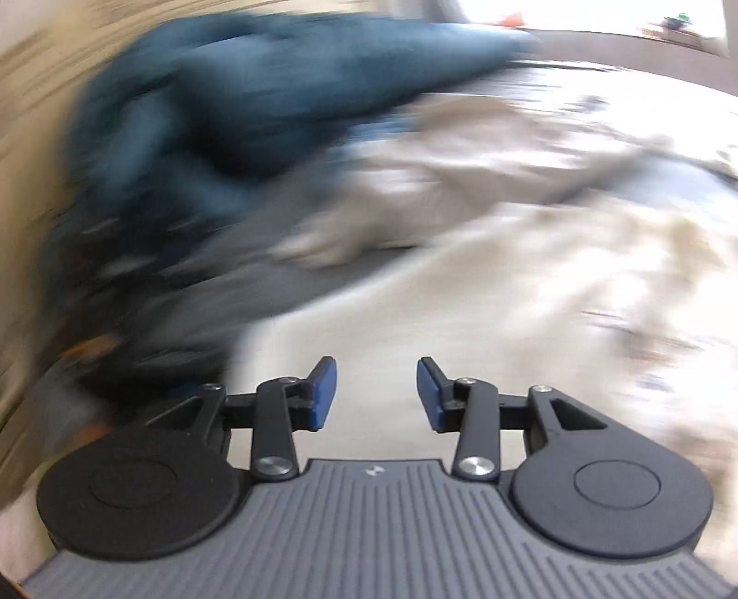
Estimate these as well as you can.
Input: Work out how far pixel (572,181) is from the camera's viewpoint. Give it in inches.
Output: That's 10.7 inches.
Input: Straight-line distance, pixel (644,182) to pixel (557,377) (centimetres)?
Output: Looks like 26.6 centimetres.
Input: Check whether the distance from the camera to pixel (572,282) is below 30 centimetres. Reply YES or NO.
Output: YES.
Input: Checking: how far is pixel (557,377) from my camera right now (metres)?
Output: The depth is 0.157 metres.
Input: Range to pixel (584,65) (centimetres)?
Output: Somewhere near 67.6 centimetres.
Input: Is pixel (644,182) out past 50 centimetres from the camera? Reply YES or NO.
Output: NO.
